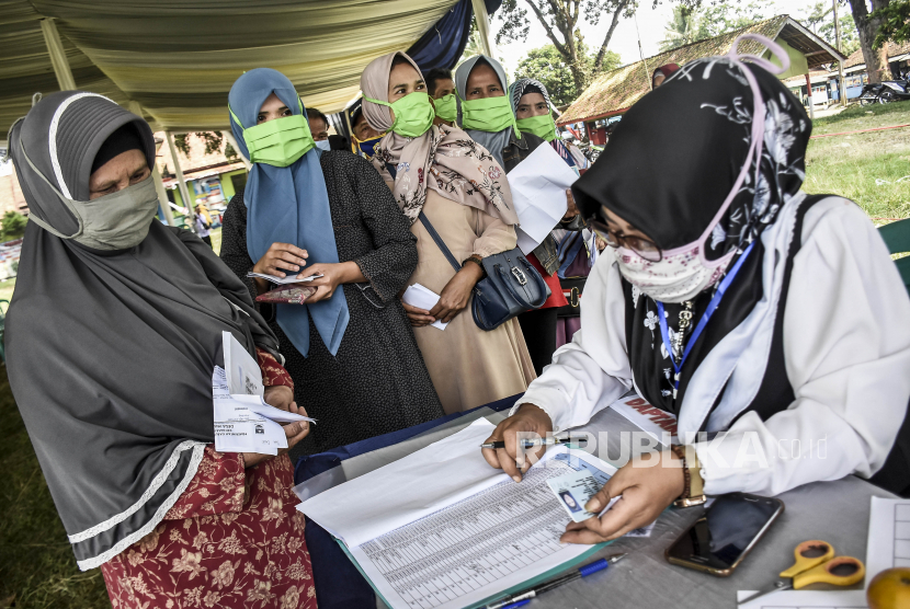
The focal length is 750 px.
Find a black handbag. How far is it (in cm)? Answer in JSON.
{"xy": [499, 284], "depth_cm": 186.7}
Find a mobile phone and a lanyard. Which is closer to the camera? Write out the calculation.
Mobile phone: pixel (725, 533), depth ≈ 84.7 cm
Lanyard: pixel (701, 321), depth ≈ 104.3 cm
Compare the depths: 84.7 < 104.3
Closer: mobile phone
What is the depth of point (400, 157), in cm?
196.1
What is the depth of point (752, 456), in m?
0.887
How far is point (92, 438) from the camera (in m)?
1.128
